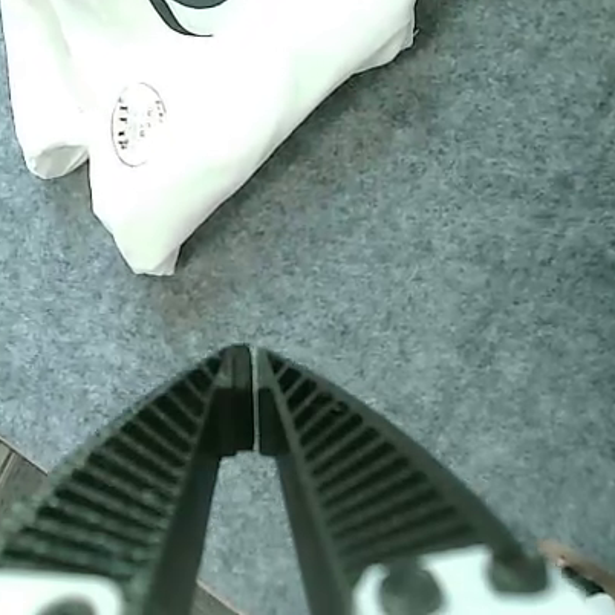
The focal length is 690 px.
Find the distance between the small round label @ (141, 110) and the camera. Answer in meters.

around 0.215 meters

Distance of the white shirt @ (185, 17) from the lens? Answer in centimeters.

around 21.1 centimeters

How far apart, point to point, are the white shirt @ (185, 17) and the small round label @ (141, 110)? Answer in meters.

around 0.031 meters

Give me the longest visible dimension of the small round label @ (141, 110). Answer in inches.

around 1.0 inches

